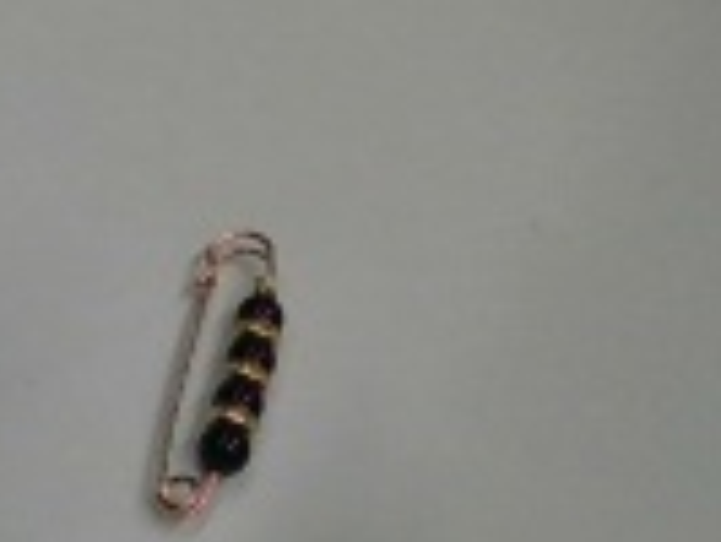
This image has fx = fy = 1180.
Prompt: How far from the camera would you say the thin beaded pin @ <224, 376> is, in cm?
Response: 17.9 centimetres

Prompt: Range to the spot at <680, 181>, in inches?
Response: 10.2 inches

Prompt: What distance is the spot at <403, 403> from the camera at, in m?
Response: 0.193 metres

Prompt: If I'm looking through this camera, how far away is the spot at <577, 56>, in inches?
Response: 11.0 inches

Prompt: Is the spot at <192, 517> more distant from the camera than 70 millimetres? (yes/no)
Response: yes

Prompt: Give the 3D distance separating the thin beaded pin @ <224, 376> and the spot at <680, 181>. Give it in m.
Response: 0.121 metres

